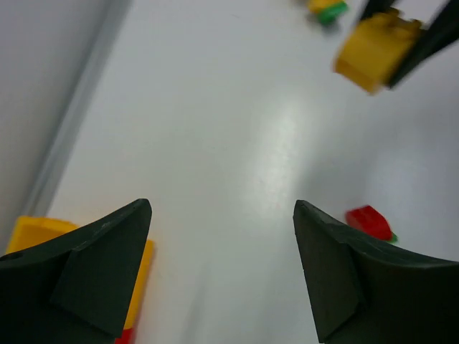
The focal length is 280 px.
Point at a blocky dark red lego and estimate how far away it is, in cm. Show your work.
Position in the image: (363, 218)
Opposite edges: (349, 211), (390, 230)
Size in the image = sqrt((390 - 349)**2 + (230 - 211)**2) = 45 px
True size ~ 5.6 cm
Distance = focal length * true size / size in the image = 280 * 5.6 / 45 = 34.8 cm
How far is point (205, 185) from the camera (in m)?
0.44
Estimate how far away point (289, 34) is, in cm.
48.9
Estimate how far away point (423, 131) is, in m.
0.43
